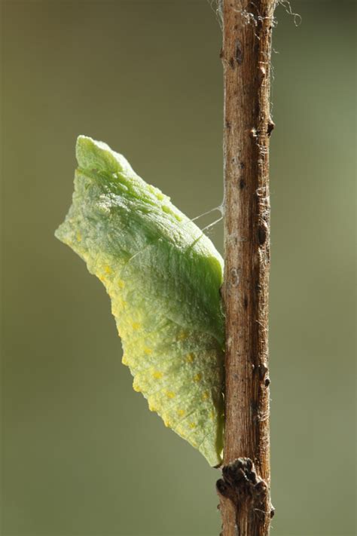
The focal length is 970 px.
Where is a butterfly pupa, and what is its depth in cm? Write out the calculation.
Position in the image: (155, 292)
Endpoints: (90, 138), (221, 459)
Size in pixels = sqrt((221 - 90)**2 + (459 - 138)**2) = 347 px
True size ~ 2.9 cm
Depth = focal length * true size / size in pixels = 970 * 2.9 / 347 = 8.1 cm
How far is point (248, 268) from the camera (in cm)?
7.4
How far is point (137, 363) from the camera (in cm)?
8.1
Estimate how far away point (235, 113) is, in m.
0.074
